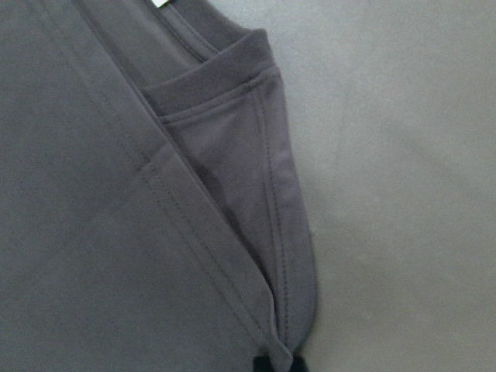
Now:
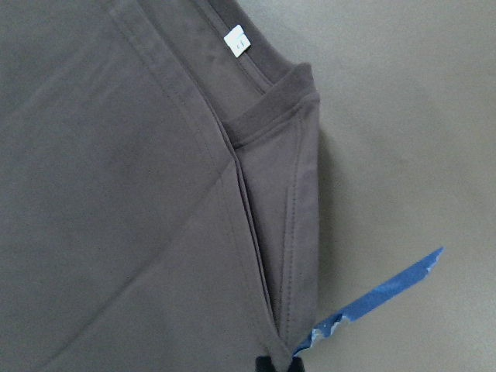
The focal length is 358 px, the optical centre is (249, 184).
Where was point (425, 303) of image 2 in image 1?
out of view
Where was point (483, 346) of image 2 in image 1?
out of view
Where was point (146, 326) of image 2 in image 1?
out of view
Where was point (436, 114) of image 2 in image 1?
out of view
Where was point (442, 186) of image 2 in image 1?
out of view
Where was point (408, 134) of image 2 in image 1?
out of view
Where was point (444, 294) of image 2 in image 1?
out of view
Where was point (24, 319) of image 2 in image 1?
out of view
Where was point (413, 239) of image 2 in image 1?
out of view
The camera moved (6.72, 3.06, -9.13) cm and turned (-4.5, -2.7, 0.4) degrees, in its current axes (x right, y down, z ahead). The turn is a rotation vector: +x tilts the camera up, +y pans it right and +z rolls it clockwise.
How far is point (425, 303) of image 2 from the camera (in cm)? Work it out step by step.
Same point in image 1: out of view, so can't triangulate
Estimated depth ≈ 21.4 cm
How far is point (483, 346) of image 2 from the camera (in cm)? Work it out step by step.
Same point in image 1: out of view, so can't triangulate
Estimated depth ≈ 20.7 cm
